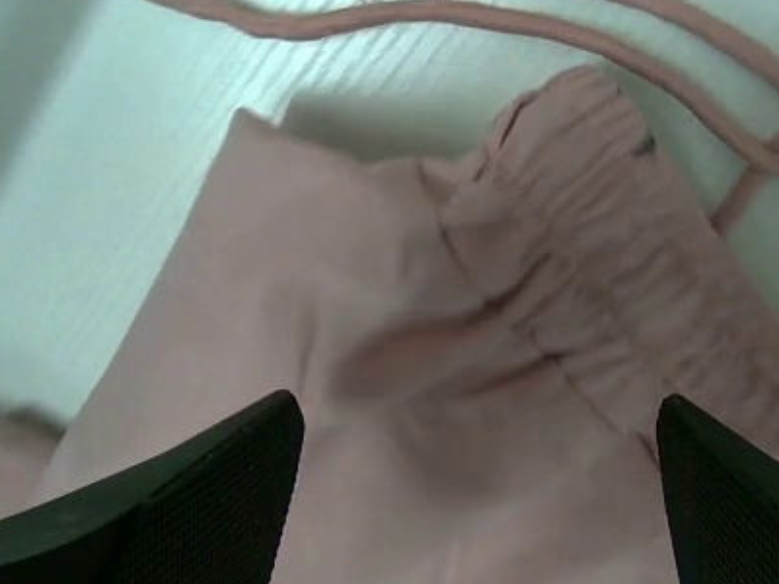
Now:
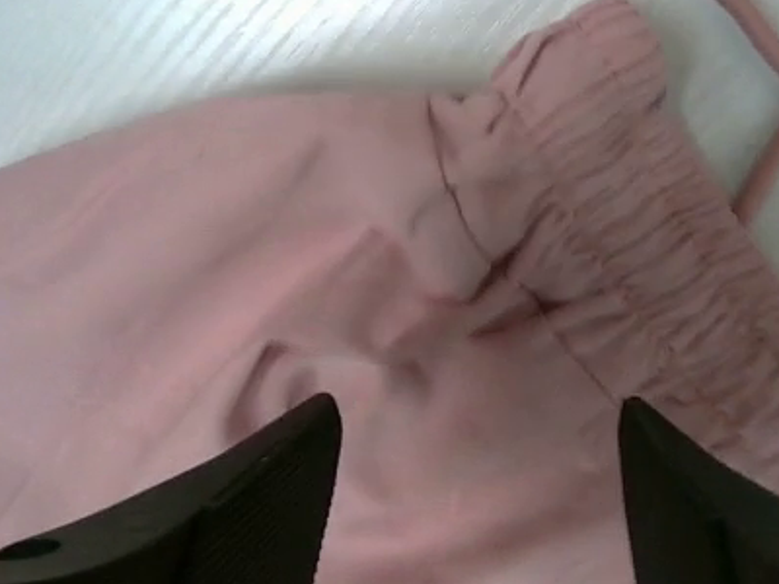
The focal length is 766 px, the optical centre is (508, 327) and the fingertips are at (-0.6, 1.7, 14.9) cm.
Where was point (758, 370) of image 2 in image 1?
[757, 402]
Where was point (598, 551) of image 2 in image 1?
out of view
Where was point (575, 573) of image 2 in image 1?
out of view
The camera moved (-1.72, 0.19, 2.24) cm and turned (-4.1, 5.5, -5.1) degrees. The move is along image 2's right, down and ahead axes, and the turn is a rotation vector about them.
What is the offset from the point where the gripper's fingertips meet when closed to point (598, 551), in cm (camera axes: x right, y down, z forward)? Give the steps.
Match in image 1: out of view, so can't triangulate
Depth by eye ≈ 19.9 cm
Right of the camera = (x − centre x) × depth ÷ focal length = (598 − 508) × 19.9 ÷ 766 = 2.3 cm
Down from the camera = (y − centre y) × depth ÷ focal length = (551 − 327) × 19.9 ÷ 766 = 5.8 cm
Offset = (right, down, depth) − fingertips = (2.3, 5.8, 19.9) − (-0.6, 1.7, 14.9) = (2.9, 4.1, 5.0) cm
Between the fingers? no
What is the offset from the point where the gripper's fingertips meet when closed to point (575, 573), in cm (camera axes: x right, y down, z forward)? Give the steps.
Match in image 1: out of view, so can't triangulate
Depth by eye ≈ 20.1 cm
Right of the camera = (x − centre x) × depth ÷ focal length = (575 − 508) × 20.1 ÷ 766 = 1.8 cm
Down from the camera = (y − centre y) × depth ÷ focal length = (573 − 327) × 20.1 ÷ 766 = 6.5 cm
Offset = (right, down, depth) − fingertips = (1.8, 6.5, 20.1) − (-0.6, 1.7, 14.9) = (2.4, 4.8, 5.2) cm
Between the fingers? no
